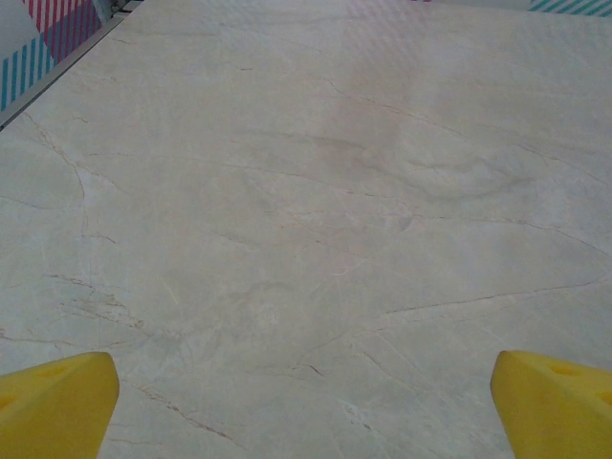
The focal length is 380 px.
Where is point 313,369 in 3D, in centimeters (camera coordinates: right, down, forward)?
(0.5, 5.5, 14.8)

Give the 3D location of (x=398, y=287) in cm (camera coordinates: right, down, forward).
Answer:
(4.4, 2.6, 17.0)

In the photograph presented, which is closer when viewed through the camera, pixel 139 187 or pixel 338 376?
pixel 338 376

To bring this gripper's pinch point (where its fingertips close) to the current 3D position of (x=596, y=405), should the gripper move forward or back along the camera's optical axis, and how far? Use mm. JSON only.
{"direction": "back", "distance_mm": 29}

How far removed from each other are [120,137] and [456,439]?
23.8cm

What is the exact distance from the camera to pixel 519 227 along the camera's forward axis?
0.193m

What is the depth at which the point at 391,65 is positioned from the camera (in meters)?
0.290

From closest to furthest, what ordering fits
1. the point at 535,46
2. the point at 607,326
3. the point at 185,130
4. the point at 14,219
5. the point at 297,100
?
the point at 607,326 < the point at 14,219 < the point at 185,130 < the point at 297,100 < the point at 535,46

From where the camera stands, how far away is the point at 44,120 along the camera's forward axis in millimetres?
244

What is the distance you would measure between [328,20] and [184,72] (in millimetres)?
144

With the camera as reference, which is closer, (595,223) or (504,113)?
(595,223)

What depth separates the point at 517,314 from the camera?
16.3 centimetres

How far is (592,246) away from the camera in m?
0.186

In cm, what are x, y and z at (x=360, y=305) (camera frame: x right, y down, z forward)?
(2.7, 3.3, 16.5)

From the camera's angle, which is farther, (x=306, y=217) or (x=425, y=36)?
(x=425, y=36)

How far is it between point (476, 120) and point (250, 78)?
162 mm

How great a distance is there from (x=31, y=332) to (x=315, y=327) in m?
0.119

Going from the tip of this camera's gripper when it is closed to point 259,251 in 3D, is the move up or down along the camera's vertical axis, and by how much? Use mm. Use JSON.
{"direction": "up", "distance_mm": 25}

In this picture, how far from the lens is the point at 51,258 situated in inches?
7.04

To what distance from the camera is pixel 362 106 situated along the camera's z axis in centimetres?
25.6

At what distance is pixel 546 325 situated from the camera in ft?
0.523

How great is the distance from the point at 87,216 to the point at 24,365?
0.253ft

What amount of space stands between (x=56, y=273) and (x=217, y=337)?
8.5 centimetres

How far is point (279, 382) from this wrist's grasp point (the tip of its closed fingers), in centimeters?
5.8

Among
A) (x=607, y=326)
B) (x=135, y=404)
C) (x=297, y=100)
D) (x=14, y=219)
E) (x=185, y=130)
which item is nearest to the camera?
(x=135, y=404)

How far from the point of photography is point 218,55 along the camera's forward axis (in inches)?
11.70

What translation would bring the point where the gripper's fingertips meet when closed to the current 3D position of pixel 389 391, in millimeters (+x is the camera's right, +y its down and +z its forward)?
(33, 26, 50)
